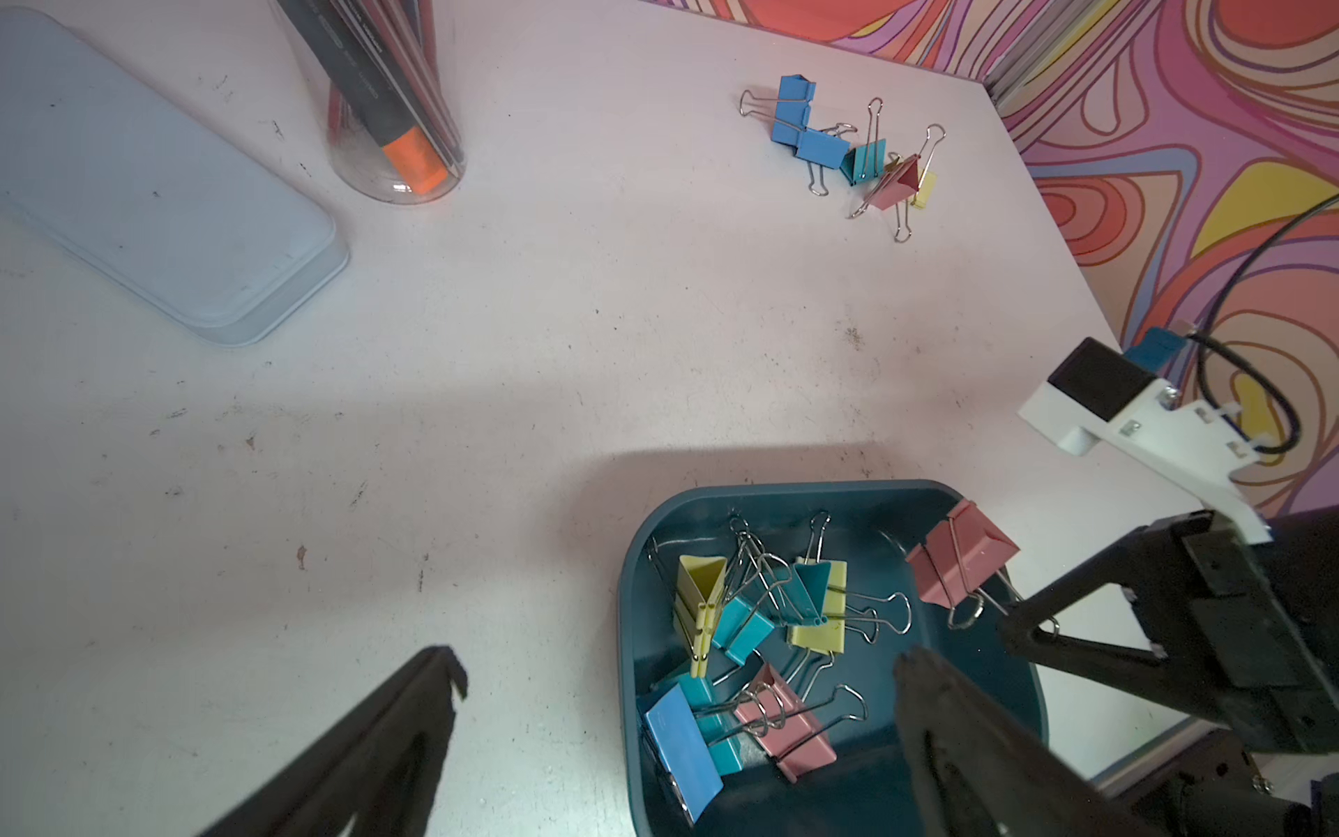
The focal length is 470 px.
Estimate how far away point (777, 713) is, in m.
0.258
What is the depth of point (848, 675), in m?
0.301
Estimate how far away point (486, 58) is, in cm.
38.5
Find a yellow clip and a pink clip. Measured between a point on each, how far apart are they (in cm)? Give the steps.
Yellow clip: pixel (699, 585), depth ≈ 24.3 cm
Pink clip: pixel (969, 547), depth ≈ 26.2 cm
Difference in the image plane ≈ 15.3 cm
Depth difference = 26.2 − 24.3 = 1.9 cm
Straight-line distance = √(difference in the image plane² + depth difference²) = √(15.3² + 1.9²) = 15.4 cm
